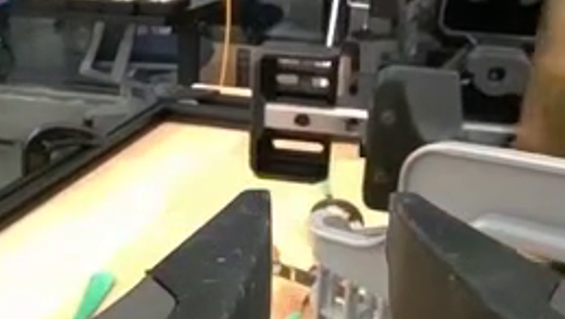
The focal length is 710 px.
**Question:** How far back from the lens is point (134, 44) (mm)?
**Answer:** 2944mm

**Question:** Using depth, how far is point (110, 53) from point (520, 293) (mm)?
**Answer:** 3113mm

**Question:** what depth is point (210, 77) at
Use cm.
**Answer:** 272.0cm

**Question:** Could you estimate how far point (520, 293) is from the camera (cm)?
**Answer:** 7.2cm

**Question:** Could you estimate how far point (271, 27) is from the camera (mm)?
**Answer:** 3448mm

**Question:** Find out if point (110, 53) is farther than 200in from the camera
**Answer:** nope

